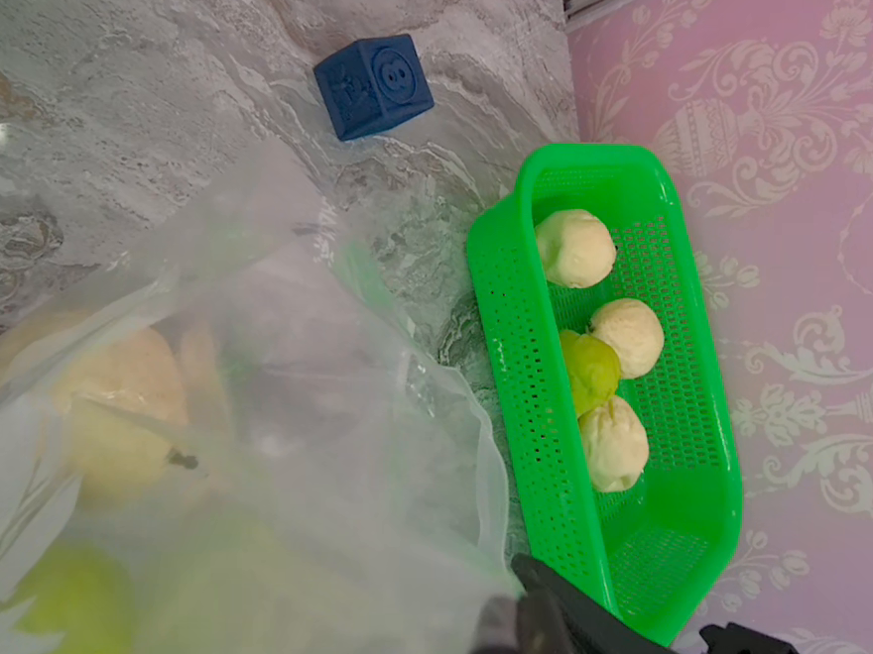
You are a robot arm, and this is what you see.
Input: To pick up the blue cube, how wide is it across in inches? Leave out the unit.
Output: 2.9
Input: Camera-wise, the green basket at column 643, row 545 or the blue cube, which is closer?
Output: blue cube
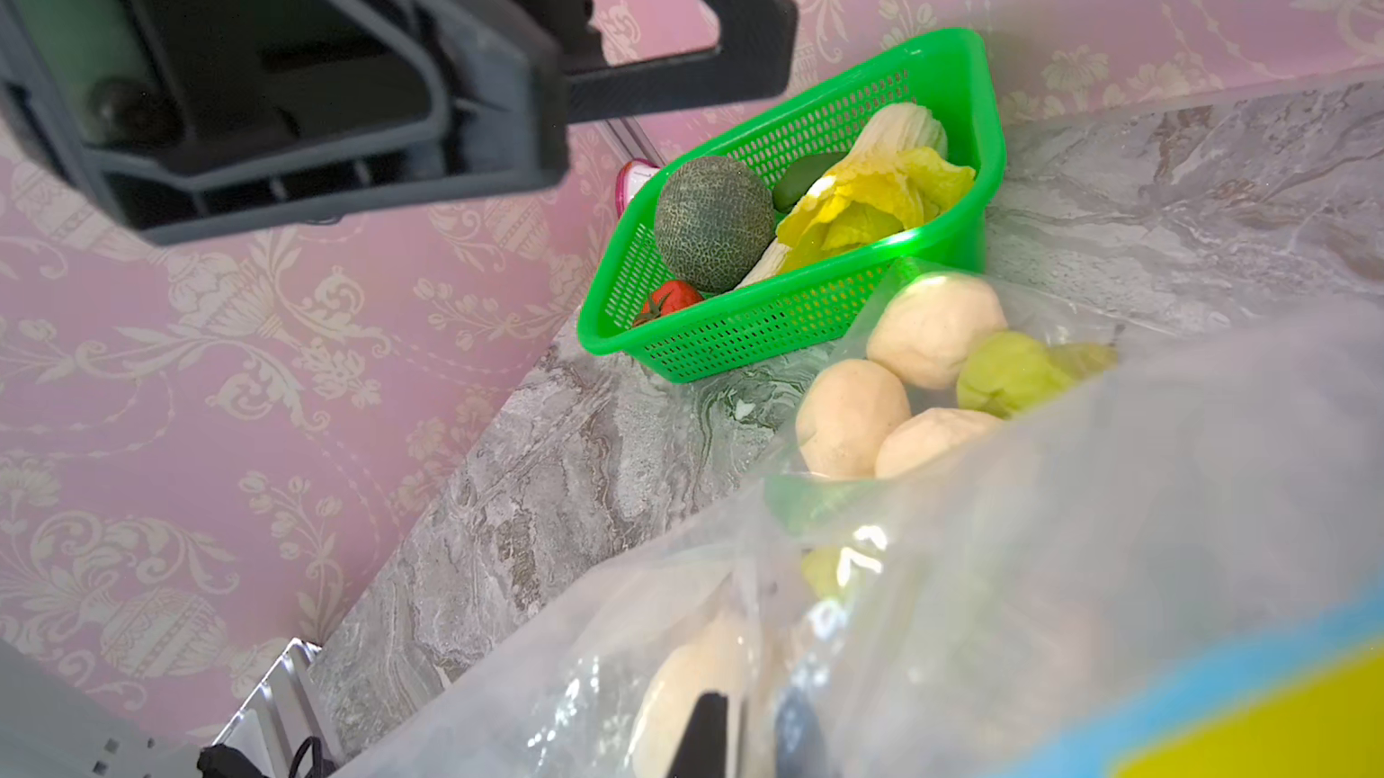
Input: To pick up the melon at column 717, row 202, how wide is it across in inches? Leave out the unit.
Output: 4.1
